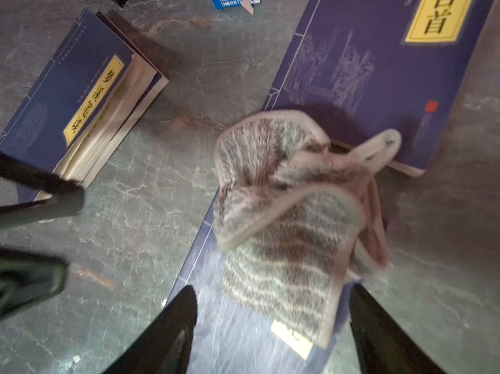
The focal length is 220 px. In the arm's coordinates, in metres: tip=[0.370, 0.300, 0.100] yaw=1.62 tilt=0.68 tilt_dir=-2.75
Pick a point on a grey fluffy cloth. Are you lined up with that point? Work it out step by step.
Grey fluffy cloth: pixel (300, 229)
Spot straight below the gripper: (291, 274)
Gap right in the picture ≈ 0.007 m
Gap up in the picture ≈ 0.027 m
Picture right, in the arm's axes = (cos(yaw), sin(yaw)) = (cos(1.62), sin(1.62)) = (-0.049, 0.999)
Picture up, in the arm's axes = (-sin(yaw), cos(yaw)) = (-0.999, -0.049)
Move = gap right × picture right + gap up × picture up = 0.007 × (-0.049, 0.999) + 0.027 × (-0.999, -0.049) = (-0.027, 0.006) m
Goal = tip + move = (0.370, 0.300) + (-0.027, 0.006) = (0.343, 0.306) m
Distance to move = √((-0.027)² + 0.006²) = 0.028 m
Lined up (within 0.02 m)? 0.028 ≥ 0.02, so no
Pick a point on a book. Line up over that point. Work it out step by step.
Book: pixel (378, 55)
Spot straight below the gripper: (291, 274)
Gap right in the picture ≈ 0.065 m
Gap up in the picture ≈ 0.146 m
Picture right, in the arm's axes = (cos(yaw), sin(yaw)) = (cos(1.62), sin(1.62)) = (-0.049, 0.999)
Picture up, in the arm's axes = (-sin(yaw), cos(yaw)) = (-0.999, -0.049)
Move = gap right × picture right + gap up × picture up = 0.065 × (-0.049, 0.999) + 0.146 × (-0.999, -0.049) = (-0.149, 0.058) m
Goal = tip + move = (0.370, 0.300) + (-0.149, 0.058) = (0.221, 0.358) m
Distance to move = √((-0.149)² + 0.058²) = 0.160 m
Lined up already (within 0.02 m)? 0.160 ≥ 0.02, so no
